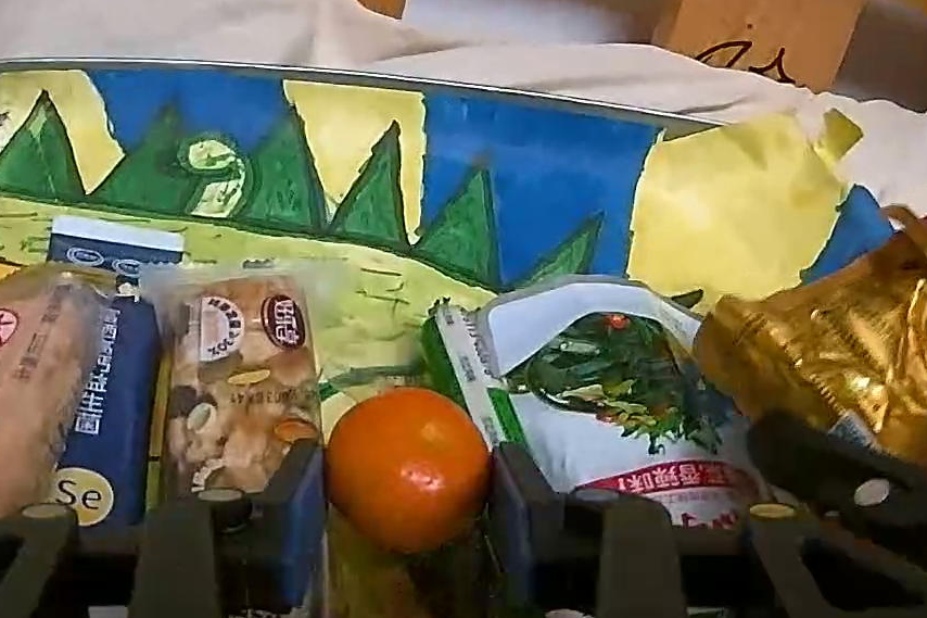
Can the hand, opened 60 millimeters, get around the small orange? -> Yes
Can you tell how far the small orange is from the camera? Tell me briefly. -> It's roughly 142 millimeters from the lens.
